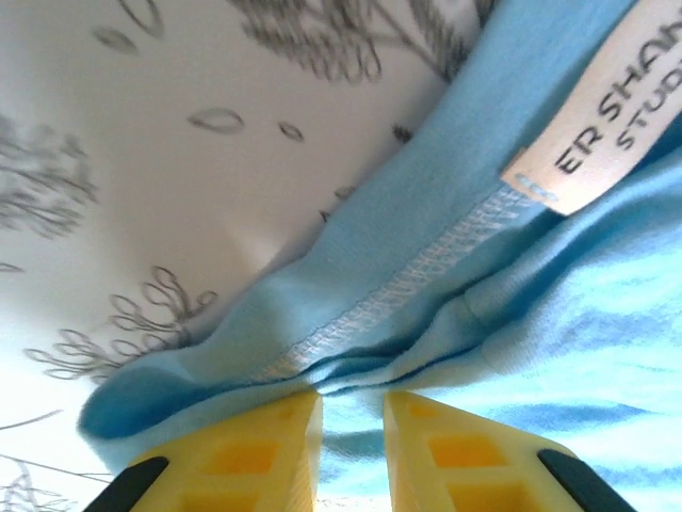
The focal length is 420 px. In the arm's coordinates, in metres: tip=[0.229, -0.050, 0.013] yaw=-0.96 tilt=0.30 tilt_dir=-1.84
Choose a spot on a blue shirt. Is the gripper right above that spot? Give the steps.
Blue shirt: at (575, 309)
Spot straight below the gripper: (352, 408)
Offset right in the picture ~ 0.041 m
Offset up in the picture ~ 0.030 m
Picture right, in the arm's axes = (cos(yaw), sin(yaw)) = (cos(-0.96), sin(-0.96)) = (0.574, -0.819)
Picture up, in the arm's axes = (-sin(yaw), cos(yaw)) = (0.819, 0.574)
Move = offset right * picture right + offset up * picture up = 0.041 * (0.574, -0.819) + 0.030 * (0.819, 0.574) = (0.048, -0.016) m
Goal = tip + move = (0.229, -0.050) + (0.048, -0.016) = (0.277, -0.066) m
Length of the move = sqrt(0.048**2 + (-0.016)**2) = 0.051 m
Lined up (within 0.02 m)? 0.051 >= 0.02, so no
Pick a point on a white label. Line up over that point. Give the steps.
White label: at (602, 107)
Spot straight below the gripper: (352, 408)
Offset right in the picture ~ 0.036 m
Offset up in the picture ~ 0.065 m
Picture right, in the arm's axes = (cos(yaw), sin(yaw)) = (cos(-0.96), sin(-0.96)) = (0.574, -0.819)
Picture up, in the arm's axes = (-sin(yaw), cos(yaw)) = (0.819, 0.574)
Move = offset right * picture right + offset up * picture up = 0.036 * (0.574, -0.819) + 0.065 * (0.819, 0.574) = (0.074, 0.008) m
Goal = tip + move = (0.229, -0.050) + (0.074, 0.008) = (0.303, -0.042) m
Length of the move = sqrt(0.074**2 + 0.008**2) = 0.074 m
Lined up to begin with (within 0.02 m)? 0.074 >= 0.02, so no
